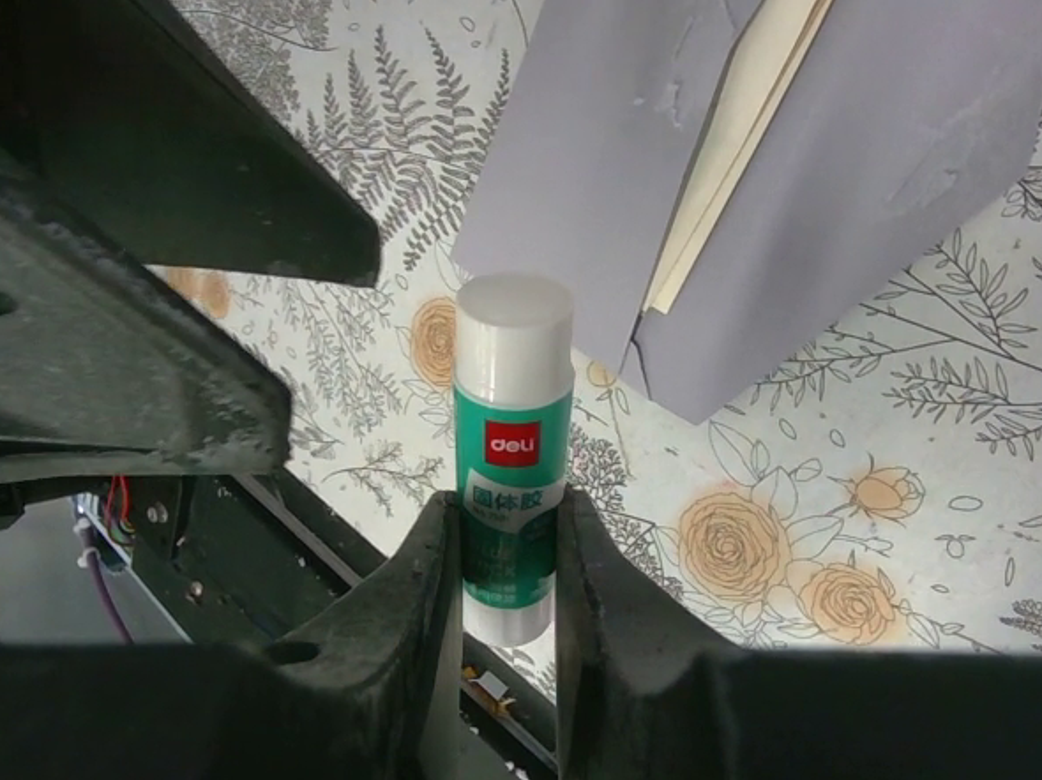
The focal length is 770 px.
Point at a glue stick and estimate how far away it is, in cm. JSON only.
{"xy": [514, 371], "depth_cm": 11.1}
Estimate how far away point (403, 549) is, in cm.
11.0
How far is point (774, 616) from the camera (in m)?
0.26
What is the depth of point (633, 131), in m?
0.26
